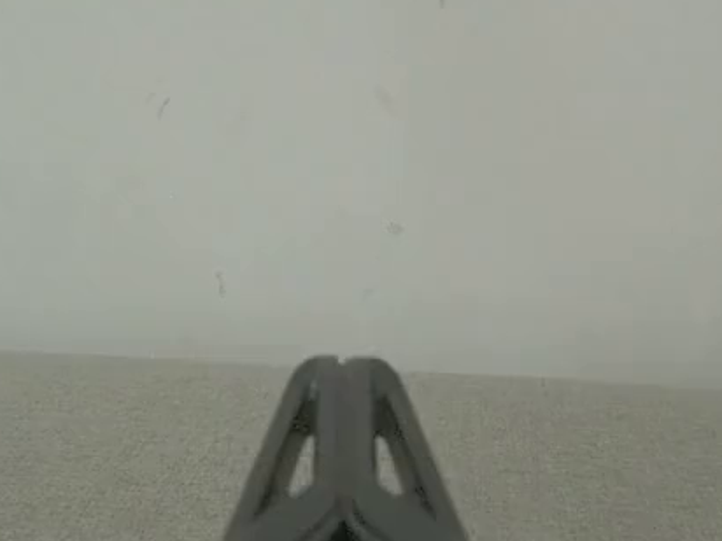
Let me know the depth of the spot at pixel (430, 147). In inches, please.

21.4 inches

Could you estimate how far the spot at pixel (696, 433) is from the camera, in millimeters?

419 millimeters

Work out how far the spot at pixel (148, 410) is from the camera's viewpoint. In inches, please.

17.0 inches

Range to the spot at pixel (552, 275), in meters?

0.573 meters

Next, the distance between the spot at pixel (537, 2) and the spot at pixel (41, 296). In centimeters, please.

40.4 centimeters

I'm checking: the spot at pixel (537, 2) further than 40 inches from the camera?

no

